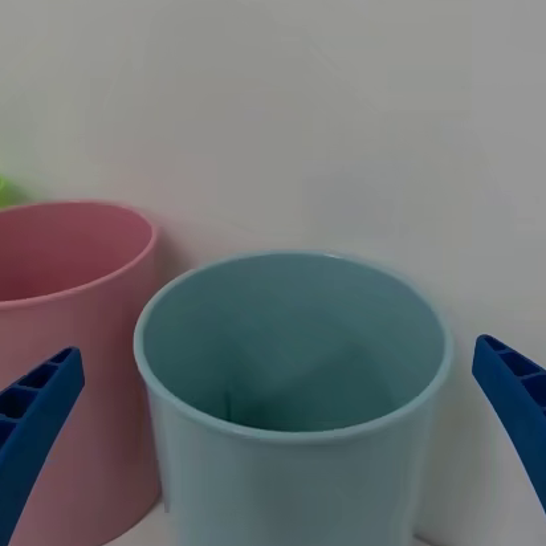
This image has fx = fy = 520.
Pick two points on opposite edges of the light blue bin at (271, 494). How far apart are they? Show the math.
Real size ≈ 13.1 cm
Edges: (157, 440), (426, 440)
Size in the image = 426 - 157 = 269 px
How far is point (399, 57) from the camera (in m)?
0.293
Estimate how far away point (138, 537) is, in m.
0.395
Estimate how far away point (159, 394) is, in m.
0.232
